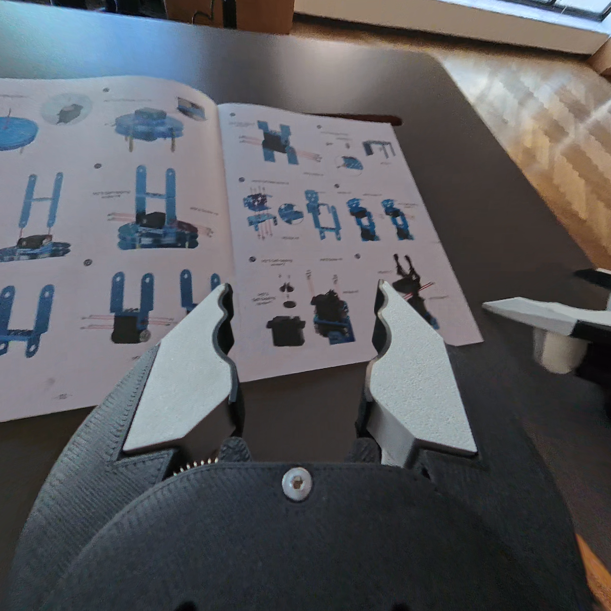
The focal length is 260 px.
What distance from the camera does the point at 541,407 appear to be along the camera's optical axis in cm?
21.9

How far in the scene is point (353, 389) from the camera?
0.190 m

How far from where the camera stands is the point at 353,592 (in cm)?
3.8

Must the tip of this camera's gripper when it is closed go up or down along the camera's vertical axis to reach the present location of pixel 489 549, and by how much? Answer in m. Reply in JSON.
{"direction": "down", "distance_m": 0.054}

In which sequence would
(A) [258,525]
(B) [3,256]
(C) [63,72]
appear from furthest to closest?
1. (C) [63,72]
2. (B) [3,256]
3. (A) [258,525]

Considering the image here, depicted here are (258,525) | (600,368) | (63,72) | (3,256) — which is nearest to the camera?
(258,525)

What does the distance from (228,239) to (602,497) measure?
35.8cm

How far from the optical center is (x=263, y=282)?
0.204 meters

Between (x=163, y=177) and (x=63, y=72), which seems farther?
(x=63, y=72)

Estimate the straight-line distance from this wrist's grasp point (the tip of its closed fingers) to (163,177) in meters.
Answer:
0.153

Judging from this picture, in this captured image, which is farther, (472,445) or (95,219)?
(95,219)

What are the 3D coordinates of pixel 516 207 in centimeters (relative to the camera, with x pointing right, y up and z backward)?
(26.3, 12.2, -31.9)

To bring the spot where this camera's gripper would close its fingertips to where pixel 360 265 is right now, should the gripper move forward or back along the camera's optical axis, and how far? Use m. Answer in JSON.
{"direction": "forward", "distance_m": 0.080}

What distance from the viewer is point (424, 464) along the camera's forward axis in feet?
0.192

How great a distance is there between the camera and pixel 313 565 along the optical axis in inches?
1.60

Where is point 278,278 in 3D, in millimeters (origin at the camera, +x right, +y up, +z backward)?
(-22, 22, -208)

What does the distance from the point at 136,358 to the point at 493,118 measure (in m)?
3.697

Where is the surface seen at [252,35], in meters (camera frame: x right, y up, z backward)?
(-0.069, 0.352, -0.334)

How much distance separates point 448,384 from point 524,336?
239 mm

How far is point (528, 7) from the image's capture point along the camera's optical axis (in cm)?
317.1

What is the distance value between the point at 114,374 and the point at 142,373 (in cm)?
10.0

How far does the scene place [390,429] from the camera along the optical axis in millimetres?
66

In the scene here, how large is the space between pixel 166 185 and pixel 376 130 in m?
0.257

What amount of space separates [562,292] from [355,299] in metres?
0.245

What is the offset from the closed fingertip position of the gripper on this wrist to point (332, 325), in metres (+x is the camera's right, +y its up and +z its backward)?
(0.022, -0.030, -0.052)

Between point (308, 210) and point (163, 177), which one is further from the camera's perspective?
point (308, 210)

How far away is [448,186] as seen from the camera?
0.307m
